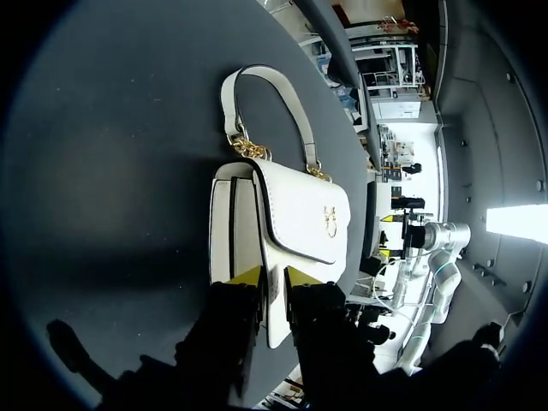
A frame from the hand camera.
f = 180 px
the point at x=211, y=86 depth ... 12 centimetres
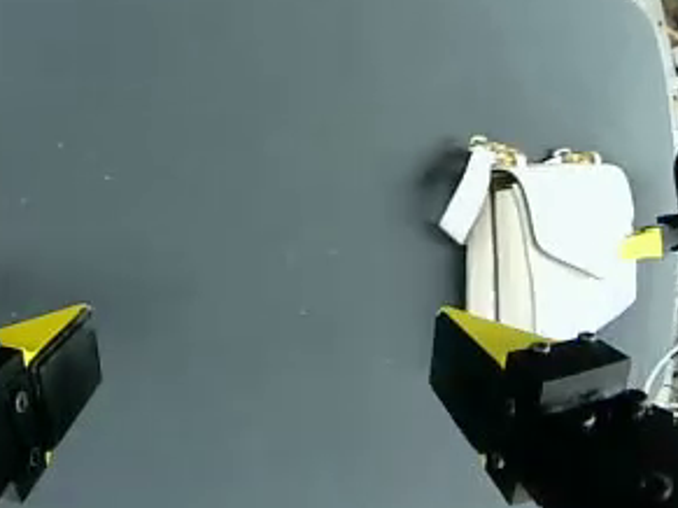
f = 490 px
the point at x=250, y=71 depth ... 24 centimetres
